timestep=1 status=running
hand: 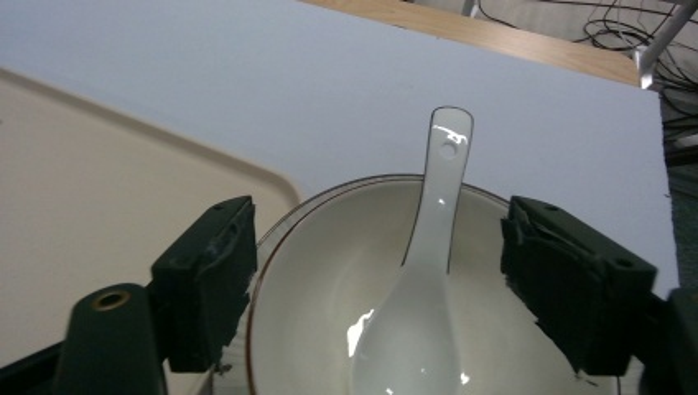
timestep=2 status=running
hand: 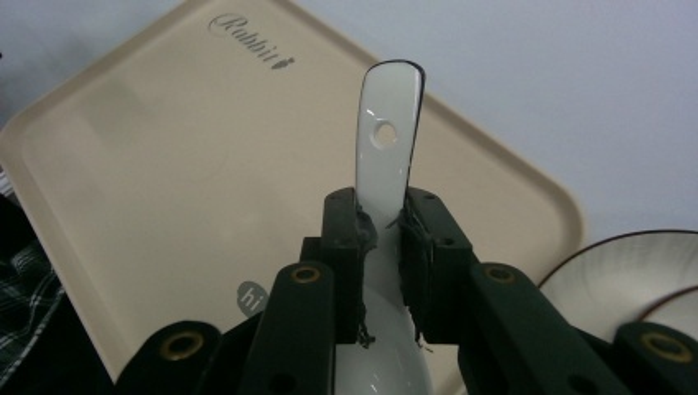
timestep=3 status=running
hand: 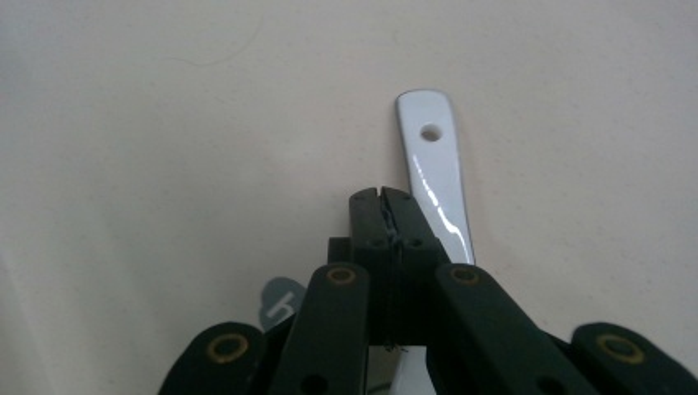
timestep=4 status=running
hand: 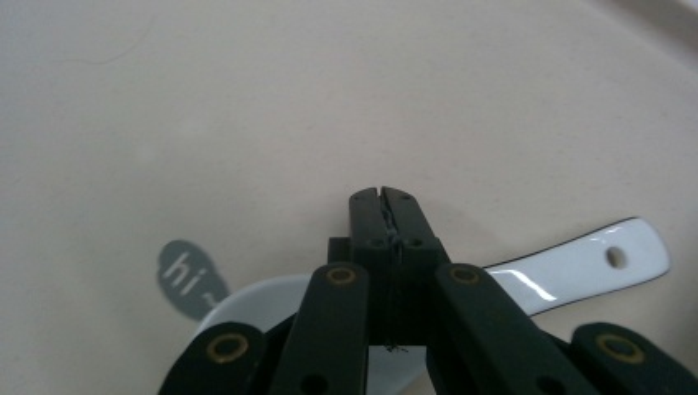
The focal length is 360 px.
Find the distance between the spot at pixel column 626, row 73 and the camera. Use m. 0.124 m
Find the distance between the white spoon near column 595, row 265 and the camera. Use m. 0.107 m
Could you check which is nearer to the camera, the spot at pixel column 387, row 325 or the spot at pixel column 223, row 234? the spot at pixel column 387, row 325
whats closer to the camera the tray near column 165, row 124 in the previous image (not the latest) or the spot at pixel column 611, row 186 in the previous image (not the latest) the spot at pixel column 611, row 186 in the previous image (not the latest)
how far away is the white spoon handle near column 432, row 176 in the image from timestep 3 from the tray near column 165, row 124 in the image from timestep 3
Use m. 0.099 m
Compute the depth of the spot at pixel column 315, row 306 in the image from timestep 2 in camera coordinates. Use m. 0.061 m
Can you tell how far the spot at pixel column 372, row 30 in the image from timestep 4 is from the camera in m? 0.139 m
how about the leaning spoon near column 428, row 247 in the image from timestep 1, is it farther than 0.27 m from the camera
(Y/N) N
